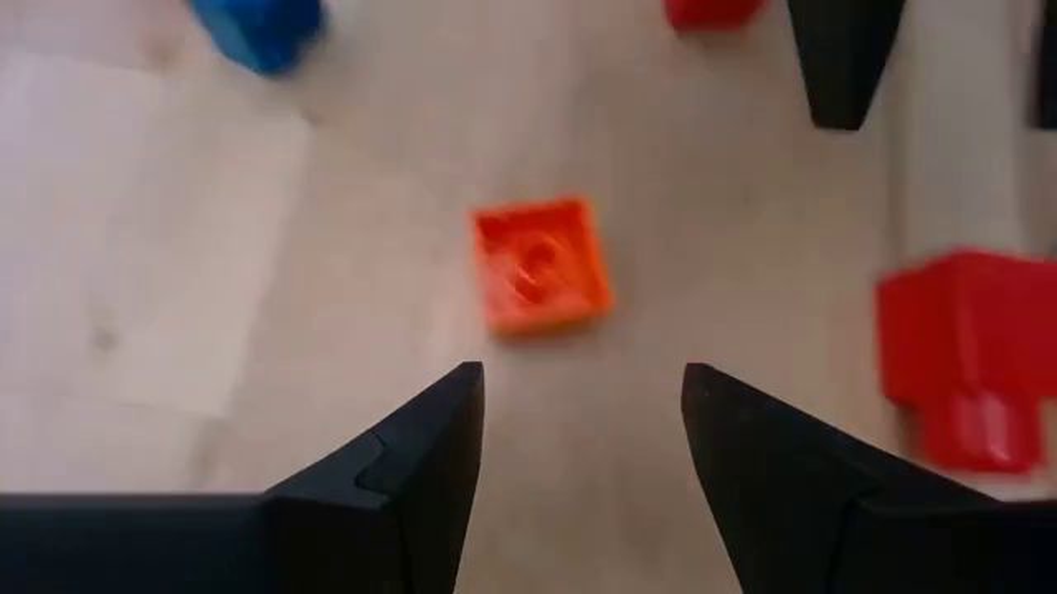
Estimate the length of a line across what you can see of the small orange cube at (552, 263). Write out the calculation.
Physical size ≈ 3.2 cm
Edges: (477, 278), (600, 254)
Size in pixels = sqrt((600 - 477)^2 + (278 - 254)^2) = 125 px
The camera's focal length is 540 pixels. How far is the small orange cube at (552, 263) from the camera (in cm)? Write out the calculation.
Depth = focal length * physical size / size in pixels = 540 * 3.2 / 125 = 13.8 cm
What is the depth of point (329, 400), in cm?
14.5
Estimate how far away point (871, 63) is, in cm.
9.8
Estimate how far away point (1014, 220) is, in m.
0.18
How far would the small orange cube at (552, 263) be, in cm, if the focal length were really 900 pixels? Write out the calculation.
Depth = focal length * physical size / size in pixels = 900 * 3.2 / 125 = 23.0 cm
